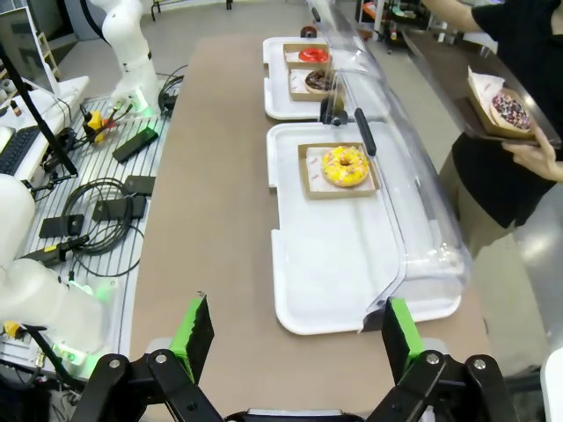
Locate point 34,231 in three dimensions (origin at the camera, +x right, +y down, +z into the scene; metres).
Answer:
(-0.716, 0.039, 0.728)

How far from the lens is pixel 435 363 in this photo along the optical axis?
0.086 meters

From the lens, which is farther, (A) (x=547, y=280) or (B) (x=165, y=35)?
(B) (x=165, y=35)

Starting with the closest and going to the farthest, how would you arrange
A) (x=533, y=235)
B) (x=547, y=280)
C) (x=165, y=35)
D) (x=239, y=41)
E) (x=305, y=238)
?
1. (x=305, y=238)
2. (x=239, y=41)
3. (x=547, y=280)
4. (x=533, y=235)
5. (x=165, y=35)

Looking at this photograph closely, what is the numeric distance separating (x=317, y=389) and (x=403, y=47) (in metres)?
3.351

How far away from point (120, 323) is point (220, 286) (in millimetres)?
291

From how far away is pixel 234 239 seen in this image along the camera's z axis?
0.559 m

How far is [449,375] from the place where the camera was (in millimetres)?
84

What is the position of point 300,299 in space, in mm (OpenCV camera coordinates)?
(28, 126, 486)

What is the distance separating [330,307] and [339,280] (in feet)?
0.164

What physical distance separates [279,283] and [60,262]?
572mm

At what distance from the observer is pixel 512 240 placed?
158.3 cm

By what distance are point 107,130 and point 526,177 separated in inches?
48.03

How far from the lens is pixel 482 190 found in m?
0.696

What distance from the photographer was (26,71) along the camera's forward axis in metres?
0.755

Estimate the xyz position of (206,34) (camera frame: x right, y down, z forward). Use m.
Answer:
(-0.795, -1.922, 2.900)

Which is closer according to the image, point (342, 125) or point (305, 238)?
point (305, 238)

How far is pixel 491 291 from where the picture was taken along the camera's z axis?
142.0cm

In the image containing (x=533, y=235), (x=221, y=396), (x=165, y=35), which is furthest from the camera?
(x=165, y=35)

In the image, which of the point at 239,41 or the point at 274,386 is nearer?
the point at 274,386

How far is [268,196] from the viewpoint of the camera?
0.612 meters

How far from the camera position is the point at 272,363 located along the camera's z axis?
0.438 m

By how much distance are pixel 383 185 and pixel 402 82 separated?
8.299 feet
